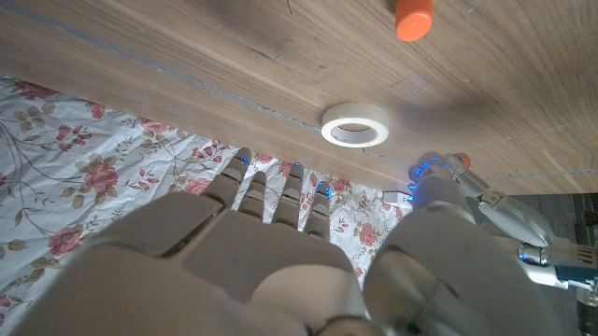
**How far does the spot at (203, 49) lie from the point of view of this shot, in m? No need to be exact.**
0.26 m

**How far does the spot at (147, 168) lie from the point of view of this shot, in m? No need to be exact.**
0.49 m

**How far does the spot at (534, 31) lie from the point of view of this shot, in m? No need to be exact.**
0.18 m

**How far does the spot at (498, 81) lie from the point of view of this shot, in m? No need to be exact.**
0.24 m

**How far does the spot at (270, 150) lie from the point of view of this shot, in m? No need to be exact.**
0.59 m

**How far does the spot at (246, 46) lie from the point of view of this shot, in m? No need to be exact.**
0.24 m

